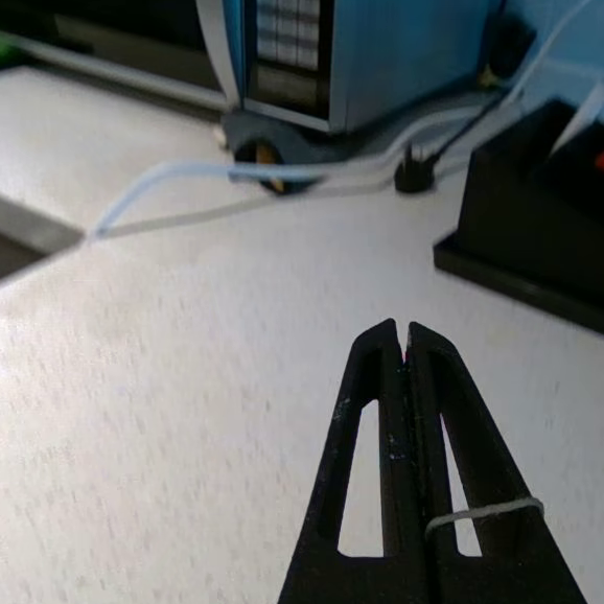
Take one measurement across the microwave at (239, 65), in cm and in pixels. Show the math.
Real size: about 47.1 cm
Edge pixels: (68, 65), (478, 65)
Apparent size = 478 - 68 = 410 px
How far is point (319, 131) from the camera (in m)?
0.63
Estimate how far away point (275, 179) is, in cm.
59.0
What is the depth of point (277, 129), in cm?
59.9
